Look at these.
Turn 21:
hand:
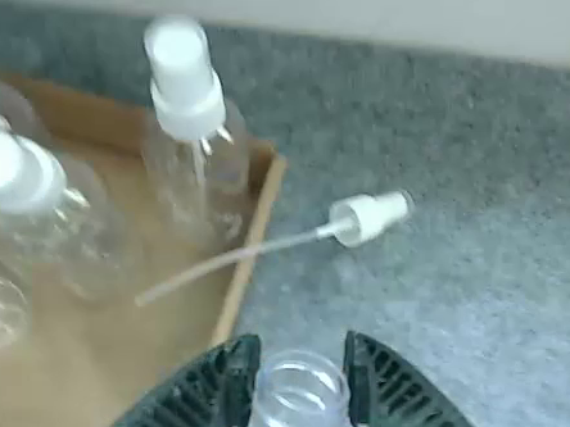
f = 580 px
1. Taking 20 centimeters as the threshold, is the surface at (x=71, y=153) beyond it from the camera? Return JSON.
{"result": true}
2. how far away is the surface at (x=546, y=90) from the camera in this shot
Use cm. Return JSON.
{"result_cm": 35.5}
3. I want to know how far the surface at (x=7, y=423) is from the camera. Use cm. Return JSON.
{"result_cm": 25.7}
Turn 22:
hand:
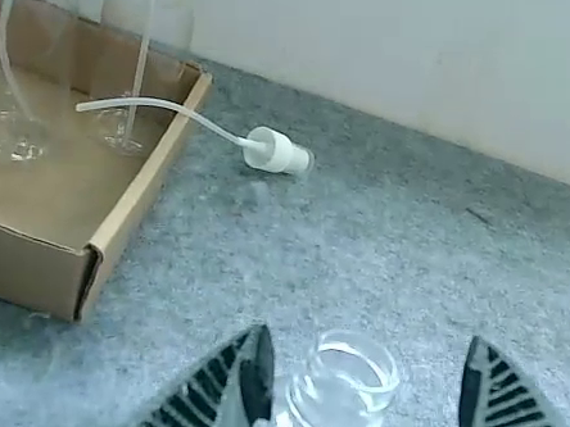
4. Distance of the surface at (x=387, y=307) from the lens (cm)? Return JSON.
{"result_cm": 38.0}
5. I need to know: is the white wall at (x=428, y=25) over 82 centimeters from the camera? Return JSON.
{"result": false}
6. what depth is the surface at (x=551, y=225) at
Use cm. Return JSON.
{"result_cm": 52.2}
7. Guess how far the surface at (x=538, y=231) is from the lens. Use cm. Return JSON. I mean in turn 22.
{"result_cm": 50.8}
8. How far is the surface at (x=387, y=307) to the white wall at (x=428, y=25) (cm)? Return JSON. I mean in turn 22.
{"result_cm": 29.0}
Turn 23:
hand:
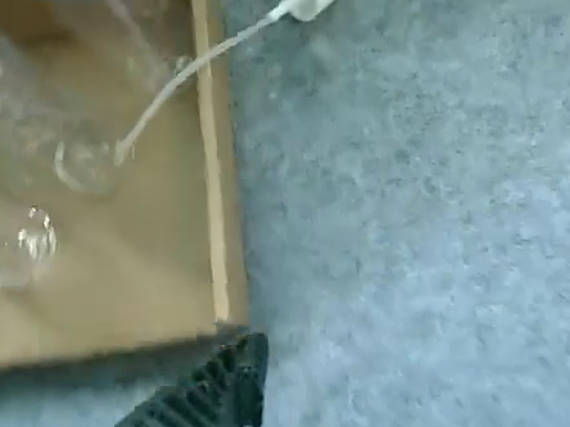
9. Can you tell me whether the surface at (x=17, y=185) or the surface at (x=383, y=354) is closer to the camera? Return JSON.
{"result": "surface at (x=383, y=354)"}
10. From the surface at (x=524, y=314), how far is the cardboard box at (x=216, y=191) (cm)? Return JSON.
{"result_cm": 13.6}
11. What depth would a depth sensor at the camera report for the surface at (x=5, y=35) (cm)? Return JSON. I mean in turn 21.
{"result_cm": 34.4}
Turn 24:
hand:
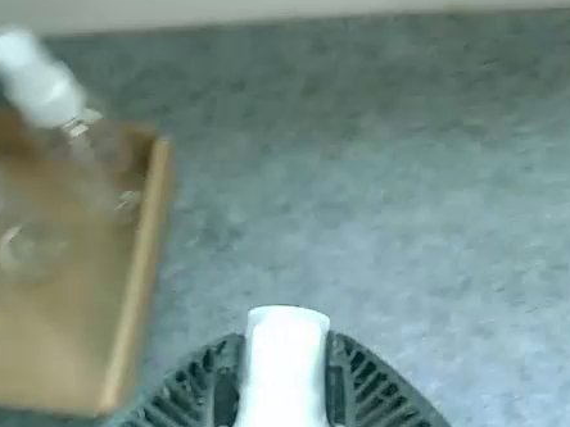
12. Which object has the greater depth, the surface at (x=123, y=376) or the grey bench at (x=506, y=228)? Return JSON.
{"result": "grey bench at (x=506, y=228)"}
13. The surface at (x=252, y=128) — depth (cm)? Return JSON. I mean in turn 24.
{"result_cm": 37.5}
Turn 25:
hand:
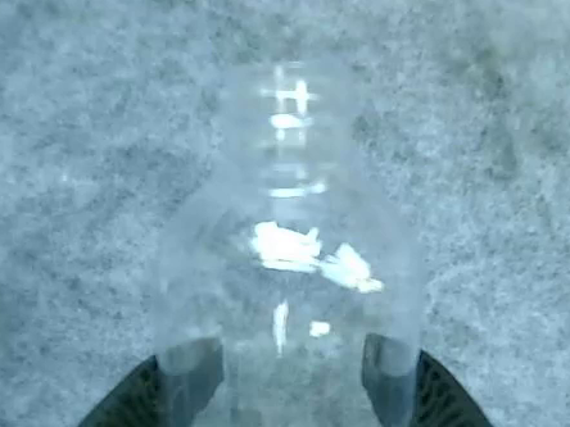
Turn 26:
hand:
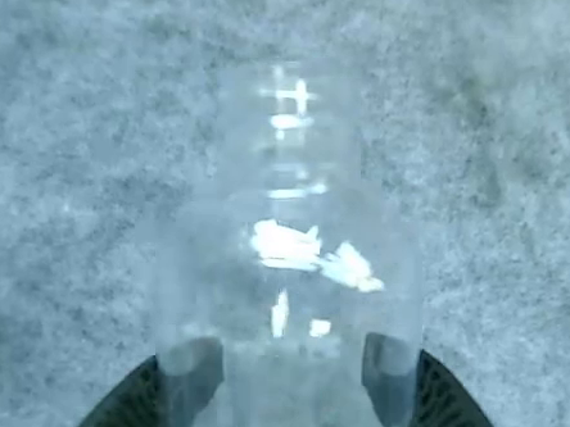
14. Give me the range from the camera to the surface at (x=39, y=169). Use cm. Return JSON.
{"result_cm": 14.2}
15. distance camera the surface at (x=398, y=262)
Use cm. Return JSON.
{"result_cm": 13.2}
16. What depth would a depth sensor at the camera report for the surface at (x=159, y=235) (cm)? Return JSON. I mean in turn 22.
{"result_cm": 36.2}
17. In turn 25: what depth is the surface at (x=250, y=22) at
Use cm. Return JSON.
{"result_cm": 13.9}
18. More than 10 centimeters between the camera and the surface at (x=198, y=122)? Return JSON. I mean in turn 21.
{"result": true}
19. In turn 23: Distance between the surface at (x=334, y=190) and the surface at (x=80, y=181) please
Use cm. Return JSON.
{"result_cm": 12.3}
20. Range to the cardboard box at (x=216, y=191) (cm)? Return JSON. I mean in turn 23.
{"result_cm": 22.9}
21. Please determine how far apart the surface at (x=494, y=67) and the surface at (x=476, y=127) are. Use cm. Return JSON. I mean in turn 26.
{"result_cm": 1.6}
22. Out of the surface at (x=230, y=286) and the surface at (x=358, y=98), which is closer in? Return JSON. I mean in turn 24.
{"result": "surface at (x=230, y=286)"}
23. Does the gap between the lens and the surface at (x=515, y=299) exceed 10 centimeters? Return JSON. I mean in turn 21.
{"result": true}
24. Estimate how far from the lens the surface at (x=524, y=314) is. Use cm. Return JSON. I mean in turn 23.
{"result_cm": 23.4}
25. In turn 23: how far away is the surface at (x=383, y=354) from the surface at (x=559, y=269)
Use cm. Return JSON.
{"result_cm": 8.1}
